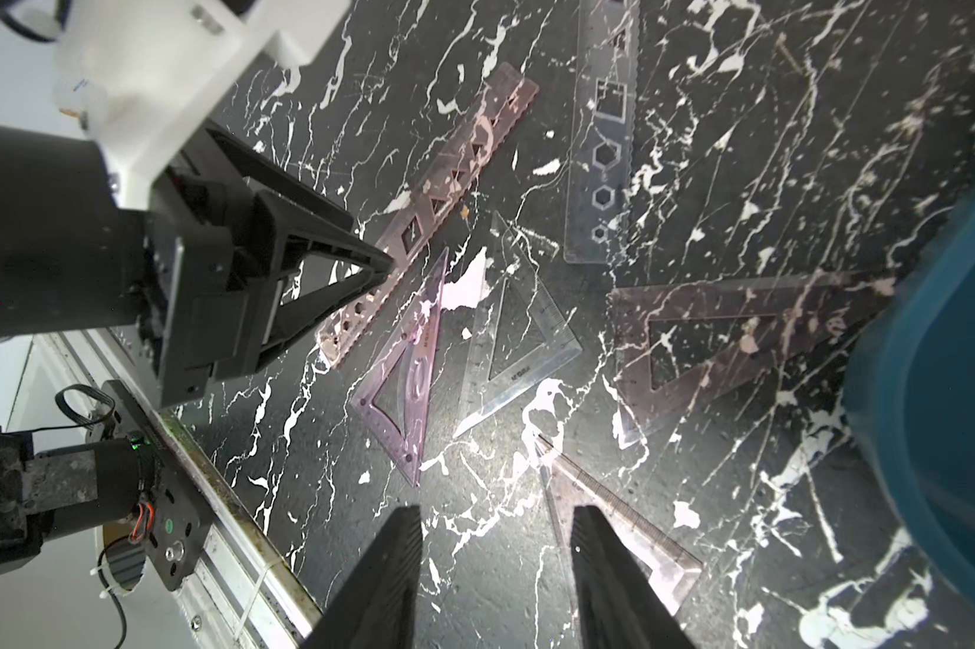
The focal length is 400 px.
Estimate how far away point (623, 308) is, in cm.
19.1
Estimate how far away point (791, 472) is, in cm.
15.8
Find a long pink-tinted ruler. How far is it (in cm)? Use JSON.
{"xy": [508, 93], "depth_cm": 23.0}
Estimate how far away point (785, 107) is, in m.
0.170
